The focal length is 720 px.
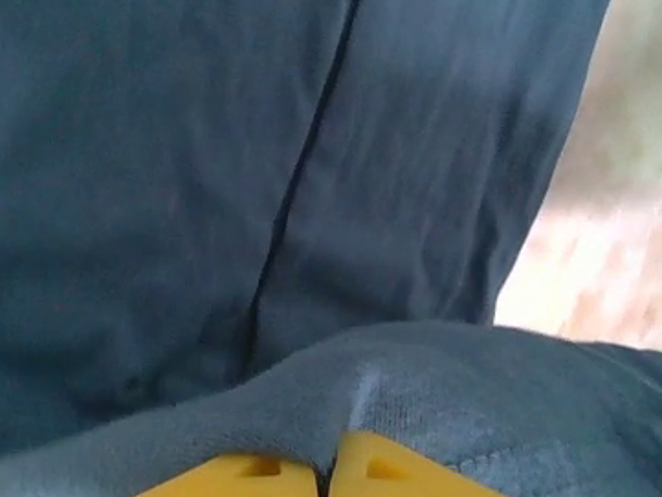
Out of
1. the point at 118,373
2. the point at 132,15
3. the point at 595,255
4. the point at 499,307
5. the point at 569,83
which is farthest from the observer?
the point at 595,255

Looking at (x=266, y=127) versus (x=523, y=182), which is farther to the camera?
(x=523, y=182)

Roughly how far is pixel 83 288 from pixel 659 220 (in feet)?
1.061

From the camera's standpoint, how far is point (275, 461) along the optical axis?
84mm

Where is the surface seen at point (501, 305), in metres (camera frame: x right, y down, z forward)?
(0.074, 0.024, 0.318)

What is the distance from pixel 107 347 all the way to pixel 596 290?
27.0cm

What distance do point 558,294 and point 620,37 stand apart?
121 mm

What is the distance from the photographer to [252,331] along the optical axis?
0.219m

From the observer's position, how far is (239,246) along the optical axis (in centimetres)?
20.6

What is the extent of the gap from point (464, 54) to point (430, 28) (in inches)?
0.82

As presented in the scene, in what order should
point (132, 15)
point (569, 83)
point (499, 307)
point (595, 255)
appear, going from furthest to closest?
point (595, 255) → point (499, 307) → point (569, 83) → point (132, 15)

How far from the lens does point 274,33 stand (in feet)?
0.625

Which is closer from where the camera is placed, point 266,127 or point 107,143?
point 107,143

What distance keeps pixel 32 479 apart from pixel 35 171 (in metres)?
0.067

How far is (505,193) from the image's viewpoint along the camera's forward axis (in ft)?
0.937

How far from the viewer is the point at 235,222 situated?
0.665ft

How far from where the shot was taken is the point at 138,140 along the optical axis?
0.175 metres

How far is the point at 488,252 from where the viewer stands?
0.290 m

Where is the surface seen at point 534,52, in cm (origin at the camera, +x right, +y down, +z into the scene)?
(7.7, -7.4, 27.0)

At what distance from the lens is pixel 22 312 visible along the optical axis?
0.169 meters

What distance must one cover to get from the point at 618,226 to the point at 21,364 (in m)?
0.294

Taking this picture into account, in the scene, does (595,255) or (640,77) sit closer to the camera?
(640,77)

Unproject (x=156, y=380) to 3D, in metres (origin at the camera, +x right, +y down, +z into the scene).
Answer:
(-0.048, 0.036, 0.201)
